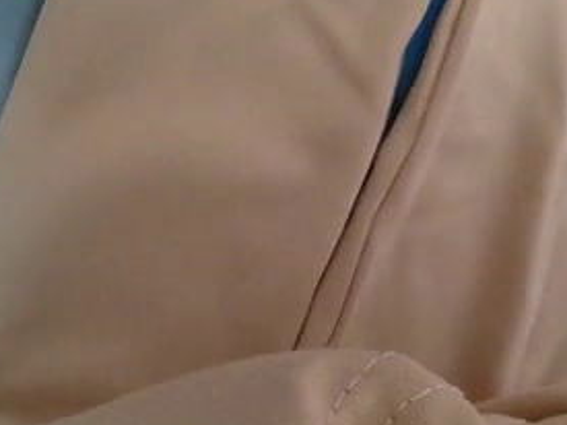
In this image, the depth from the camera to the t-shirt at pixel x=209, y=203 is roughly 19.6 cm.
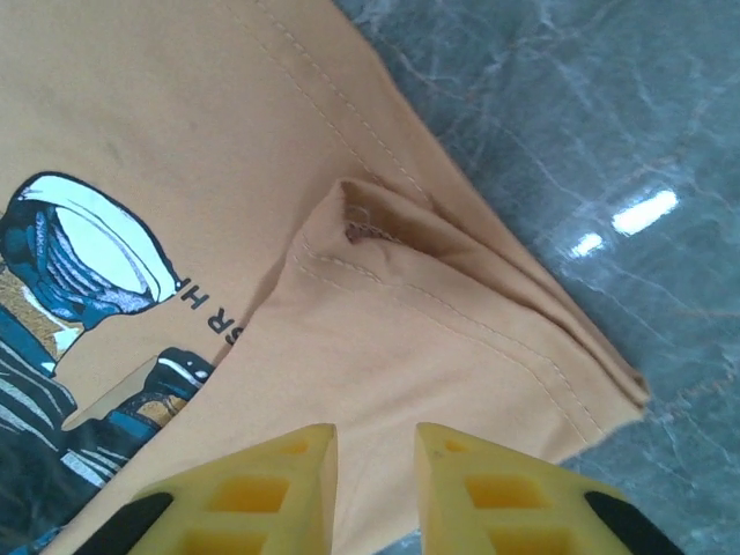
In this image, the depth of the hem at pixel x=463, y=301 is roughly 12.0 cm.
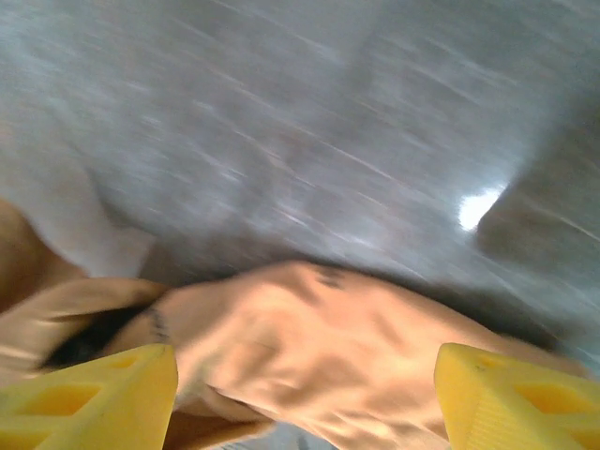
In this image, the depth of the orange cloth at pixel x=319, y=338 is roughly 14.6 cm.
